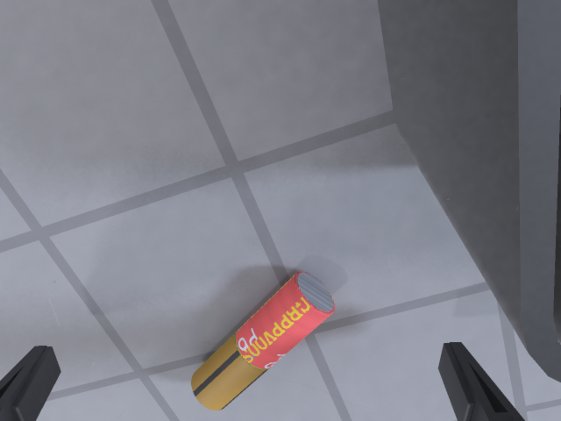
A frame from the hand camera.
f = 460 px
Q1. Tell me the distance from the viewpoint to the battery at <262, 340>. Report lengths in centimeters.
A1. 12.4

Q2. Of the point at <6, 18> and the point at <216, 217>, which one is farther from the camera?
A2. point at <216, 217>

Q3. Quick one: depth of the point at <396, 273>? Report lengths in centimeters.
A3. 12.9

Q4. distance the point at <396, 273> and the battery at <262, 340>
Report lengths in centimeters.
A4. 4.1

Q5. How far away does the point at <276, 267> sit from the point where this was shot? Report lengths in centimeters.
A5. 12.9

